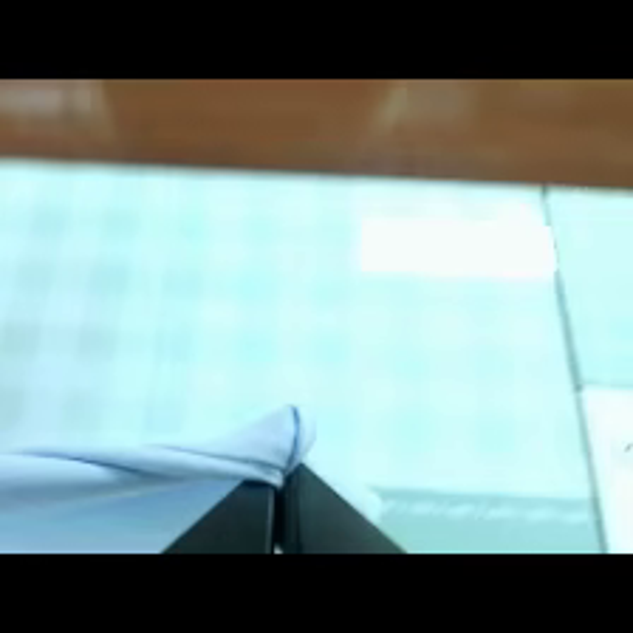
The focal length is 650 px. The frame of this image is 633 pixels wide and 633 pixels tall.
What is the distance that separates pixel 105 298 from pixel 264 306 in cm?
16.8

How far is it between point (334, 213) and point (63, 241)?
12.00 inches

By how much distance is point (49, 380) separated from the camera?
644 millimetres

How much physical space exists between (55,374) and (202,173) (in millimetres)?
292

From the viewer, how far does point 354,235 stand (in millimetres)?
725

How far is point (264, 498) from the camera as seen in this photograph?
163mm

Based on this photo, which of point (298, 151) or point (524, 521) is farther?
point (298, 151)

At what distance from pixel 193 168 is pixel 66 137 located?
0.16m

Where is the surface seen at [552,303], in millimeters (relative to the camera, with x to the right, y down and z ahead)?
(296, -51, 691)

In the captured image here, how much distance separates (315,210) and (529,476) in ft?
1.19

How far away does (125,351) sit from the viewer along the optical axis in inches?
25.92

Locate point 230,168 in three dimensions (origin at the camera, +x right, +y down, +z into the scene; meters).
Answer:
(-0.053, -0.218, 0.768)

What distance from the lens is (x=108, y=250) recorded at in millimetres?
714

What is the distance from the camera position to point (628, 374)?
0.66 metres

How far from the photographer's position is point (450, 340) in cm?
66.9

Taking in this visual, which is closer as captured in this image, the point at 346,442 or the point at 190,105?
the point at 346,442

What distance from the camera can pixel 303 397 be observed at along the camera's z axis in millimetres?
638

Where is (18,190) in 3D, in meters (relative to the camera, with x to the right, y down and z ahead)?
(-0.294, -0.185, 0.745)

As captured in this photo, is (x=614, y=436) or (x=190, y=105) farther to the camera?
(x=190, y=105)

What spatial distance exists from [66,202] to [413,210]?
39.6 cm

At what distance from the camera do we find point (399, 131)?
80.1 centimetres
